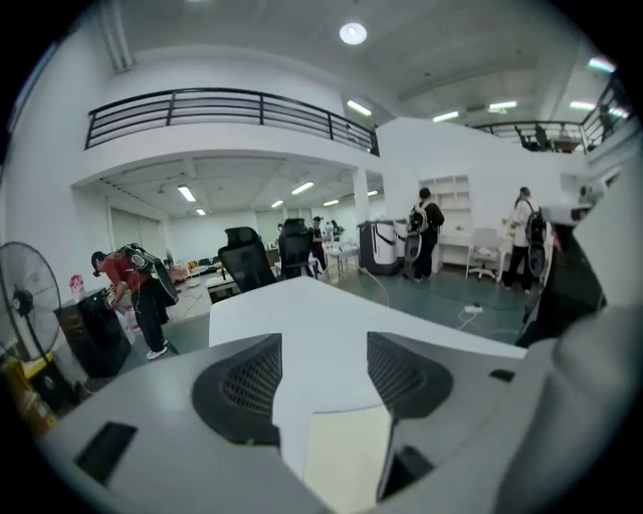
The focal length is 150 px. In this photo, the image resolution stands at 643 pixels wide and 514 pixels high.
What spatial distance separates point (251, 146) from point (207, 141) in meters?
0.660

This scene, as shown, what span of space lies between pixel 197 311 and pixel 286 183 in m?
4.123

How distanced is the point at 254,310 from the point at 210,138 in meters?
2.507

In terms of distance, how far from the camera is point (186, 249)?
14.747 ft

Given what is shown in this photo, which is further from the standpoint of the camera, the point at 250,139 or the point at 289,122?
the point at 289,122

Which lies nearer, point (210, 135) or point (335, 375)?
point (335, 375)

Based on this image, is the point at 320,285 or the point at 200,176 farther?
the point at 200,176

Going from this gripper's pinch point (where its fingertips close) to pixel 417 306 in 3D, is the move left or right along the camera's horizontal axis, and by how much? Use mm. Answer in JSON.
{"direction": "right", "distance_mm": 1225}

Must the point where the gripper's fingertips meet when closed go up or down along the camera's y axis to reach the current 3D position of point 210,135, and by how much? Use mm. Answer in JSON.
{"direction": "up", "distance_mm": 1821}

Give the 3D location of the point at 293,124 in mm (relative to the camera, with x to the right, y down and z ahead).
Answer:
(-600, -2609, 2352)

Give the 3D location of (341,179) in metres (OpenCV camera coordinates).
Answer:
(0.528, -2.575, 4.549)

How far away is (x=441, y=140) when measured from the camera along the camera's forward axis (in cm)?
225.0

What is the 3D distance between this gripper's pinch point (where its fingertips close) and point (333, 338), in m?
0.369

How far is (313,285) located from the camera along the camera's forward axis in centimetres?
84.9

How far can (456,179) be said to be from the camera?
7.489ft

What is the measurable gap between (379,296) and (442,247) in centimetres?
205.4

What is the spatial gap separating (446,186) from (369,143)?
8.019ft

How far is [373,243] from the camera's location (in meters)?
2.931

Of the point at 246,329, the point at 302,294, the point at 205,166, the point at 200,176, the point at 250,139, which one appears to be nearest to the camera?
the point at 246,329

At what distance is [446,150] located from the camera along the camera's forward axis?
2.259 m

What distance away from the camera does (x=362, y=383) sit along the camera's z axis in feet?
0.884

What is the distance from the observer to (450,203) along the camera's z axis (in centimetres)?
253.3

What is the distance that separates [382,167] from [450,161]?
1762 mm

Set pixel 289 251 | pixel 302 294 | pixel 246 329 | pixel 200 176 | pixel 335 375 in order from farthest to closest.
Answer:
pixel 200 176 > pixel 289 251 > pixel 302 294 > pixel 246 329 > pixel 335 375

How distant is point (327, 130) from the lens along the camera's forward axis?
276.5 centimetres

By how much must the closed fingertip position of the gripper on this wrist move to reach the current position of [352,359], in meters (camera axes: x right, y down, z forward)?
(0.062, 0.205, 0.231)

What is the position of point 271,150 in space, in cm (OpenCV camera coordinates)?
(-84.8, -174.5, 205.0)
